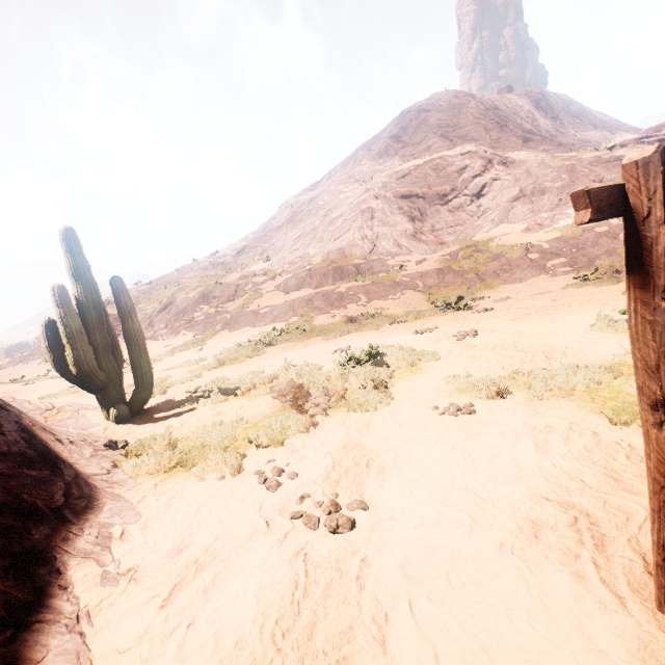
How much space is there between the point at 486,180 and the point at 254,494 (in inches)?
1053

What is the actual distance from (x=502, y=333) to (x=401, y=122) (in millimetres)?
40475

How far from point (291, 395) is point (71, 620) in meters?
3.37

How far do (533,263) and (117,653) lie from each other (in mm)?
18041

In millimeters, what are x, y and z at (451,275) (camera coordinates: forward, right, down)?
(16797, 6010, -2861)

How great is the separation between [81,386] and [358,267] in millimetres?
16849

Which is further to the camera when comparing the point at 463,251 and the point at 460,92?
the point at 460,92

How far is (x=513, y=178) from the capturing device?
75.0ft

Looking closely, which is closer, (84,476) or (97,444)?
(84,476)

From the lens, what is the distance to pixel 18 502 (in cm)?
282

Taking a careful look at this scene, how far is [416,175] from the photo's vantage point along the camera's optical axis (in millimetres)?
26078

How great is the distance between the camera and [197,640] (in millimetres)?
2014

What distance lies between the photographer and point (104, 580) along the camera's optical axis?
99.3 inches

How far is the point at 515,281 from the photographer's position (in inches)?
594

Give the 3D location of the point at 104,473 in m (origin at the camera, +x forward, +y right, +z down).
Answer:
(4.12, -2.83, 1.75)

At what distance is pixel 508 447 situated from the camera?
3432 mm

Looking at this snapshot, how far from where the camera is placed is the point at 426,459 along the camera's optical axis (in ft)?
11.2

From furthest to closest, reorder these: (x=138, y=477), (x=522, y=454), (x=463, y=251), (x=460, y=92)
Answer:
(x=460, y=92) > (x=463, y=251) > (x=138, y=477) > (x=522, y=454)

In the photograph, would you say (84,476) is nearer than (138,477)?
Yes

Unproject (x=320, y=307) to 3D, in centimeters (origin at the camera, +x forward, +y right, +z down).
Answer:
(1833, -66, -140)

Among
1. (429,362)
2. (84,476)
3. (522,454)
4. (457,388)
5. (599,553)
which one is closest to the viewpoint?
(599,553)

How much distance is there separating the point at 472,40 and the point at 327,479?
101445 millimetres

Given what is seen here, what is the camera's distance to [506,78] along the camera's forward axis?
73.4 meters
